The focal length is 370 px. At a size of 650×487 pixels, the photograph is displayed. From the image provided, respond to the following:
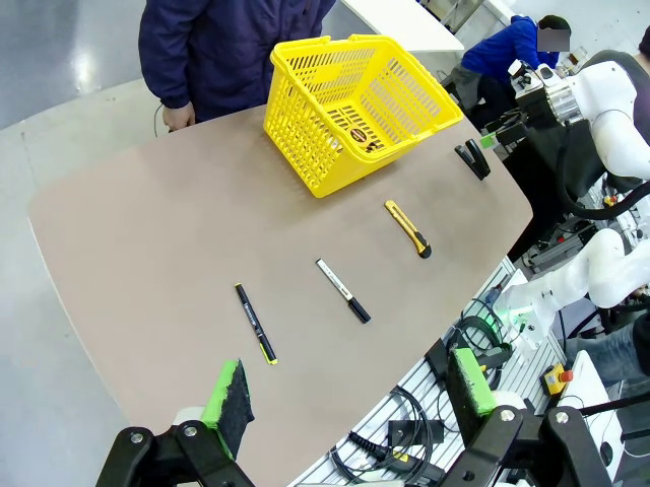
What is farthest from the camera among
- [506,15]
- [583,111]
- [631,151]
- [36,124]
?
[506,15]

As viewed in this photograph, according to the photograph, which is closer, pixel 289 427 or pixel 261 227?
pixel 289 427

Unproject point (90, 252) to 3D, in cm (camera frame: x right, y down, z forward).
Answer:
(-34.5, 0.8, 47.5)

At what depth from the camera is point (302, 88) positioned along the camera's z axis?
522mm

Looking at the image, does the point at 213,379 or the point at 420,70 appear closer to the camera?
the point at 213,379

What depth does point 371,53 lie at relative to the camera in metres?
0.725

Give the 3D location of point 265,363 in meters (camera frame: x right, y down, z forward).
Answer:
(-0.085, 0.175, 0.528)

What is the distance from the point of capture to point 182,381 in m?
0.465

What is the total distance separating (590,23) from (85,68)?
4153mm

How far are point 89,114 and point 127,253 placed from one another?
1465mm

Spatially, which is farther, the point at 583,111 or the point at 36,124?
the point at 36,124

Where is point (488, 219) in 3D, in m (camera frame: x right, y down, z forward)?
(0.440, -0.072, 0.912)

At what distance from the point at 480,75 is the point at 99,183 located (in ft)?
8.170

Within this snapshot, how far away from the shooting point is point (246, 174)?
0.645 m

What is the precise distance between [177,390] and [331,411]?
23.8cm

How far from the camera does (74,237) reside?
0.470m

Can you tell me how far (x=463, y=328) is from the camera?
0.906 meters

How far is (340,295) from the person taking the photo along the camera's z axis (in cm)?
62.9

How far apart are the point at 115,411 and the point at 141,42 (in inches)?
45.75

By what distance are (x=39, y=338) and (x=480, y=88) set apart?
2.862 metres

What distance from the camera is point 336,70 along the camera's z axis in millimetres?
701

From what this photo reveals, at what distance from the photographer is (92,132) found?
146.1cm

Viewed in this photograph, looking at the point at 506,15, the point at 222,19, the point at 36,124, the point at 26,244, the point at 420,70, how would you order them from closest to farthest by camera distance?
the point at 222,19
the point at 420,70
the point at 26,244
the point at 36,124
the point at 506,15
